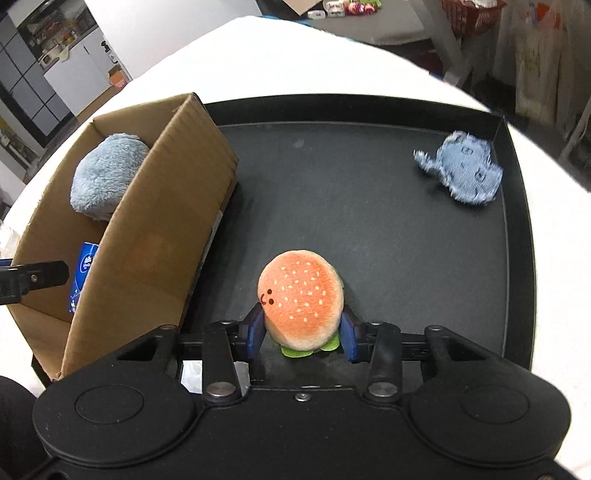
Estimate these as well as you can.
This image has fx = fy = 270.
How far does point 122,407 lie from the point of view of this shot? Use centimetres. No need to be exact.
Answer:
About 4 centimeters
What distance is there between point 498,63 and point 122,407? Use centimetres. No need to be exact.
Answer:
About 91 centimeters
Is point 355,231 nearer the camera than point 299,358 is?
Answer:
No
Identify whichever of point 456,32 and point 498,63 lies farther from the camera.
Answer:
Point 498,63
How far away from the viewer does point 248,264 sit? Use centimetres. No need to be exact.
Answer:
About 21 centimeters
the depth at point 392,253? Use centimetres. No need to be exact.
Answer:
About 19 centimeters
